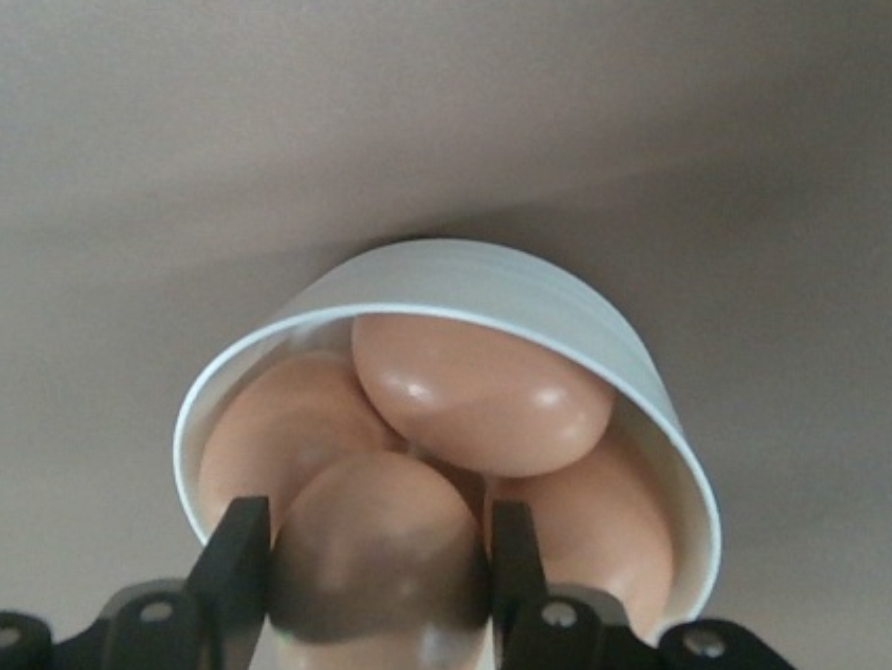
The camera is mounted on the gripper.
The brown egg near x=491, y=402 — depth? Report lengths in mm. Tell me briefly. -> From the lens, the brown egg near x=491, y=402 is about 157mm away.
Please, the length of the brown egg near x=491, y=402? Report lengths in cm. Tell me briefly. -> Physically, the brown egg near x=491, y=402 is about 5.2cm in length.
